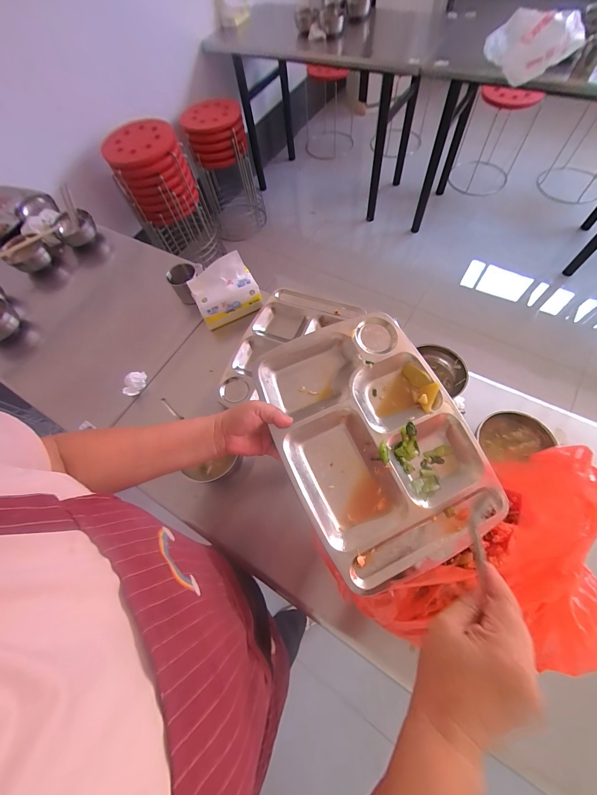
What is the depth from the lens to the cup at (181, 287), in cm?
74.9
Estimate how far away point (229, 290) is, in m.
0.649
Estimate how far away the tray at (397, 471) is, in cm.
41.4
